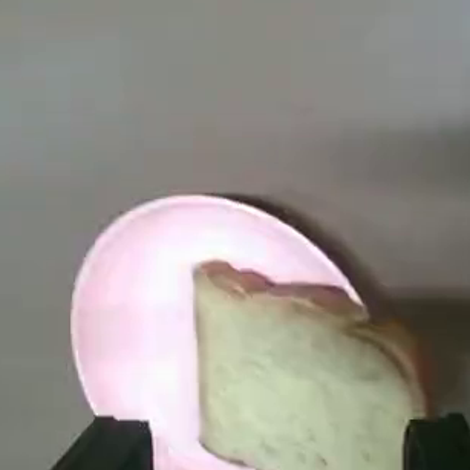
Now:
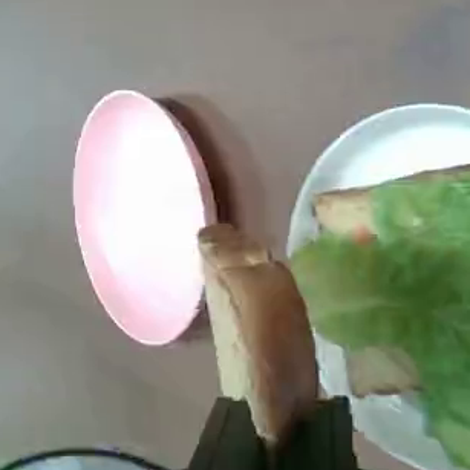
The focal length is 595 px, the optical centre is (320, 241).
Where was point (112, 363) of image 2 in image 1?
out of view
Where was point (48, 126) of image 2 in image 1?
out of view
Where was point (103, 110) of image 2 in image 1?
[134, 223]
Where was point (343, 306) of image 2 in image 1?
out of view
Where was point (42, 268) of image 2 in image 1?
out of view
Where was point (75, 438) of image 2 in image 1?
out of view
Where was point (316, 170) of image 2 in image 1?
out of view
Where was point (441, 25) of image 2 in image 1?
out of view
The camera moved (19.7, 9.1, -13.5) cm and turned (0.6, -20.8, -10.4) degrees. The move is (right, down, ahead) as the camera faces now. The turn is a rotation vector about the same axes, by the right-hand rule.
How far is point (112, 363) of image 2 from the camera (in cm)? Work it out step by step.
Match in image 1: out of view, so can't triangulate
Depth by eye ≈ 58.9 cm
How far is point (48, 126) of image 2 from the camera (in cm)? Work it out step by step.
Match in image 1: out of view, so can't triangulate
Depth by eye ≈ 61.3 cm
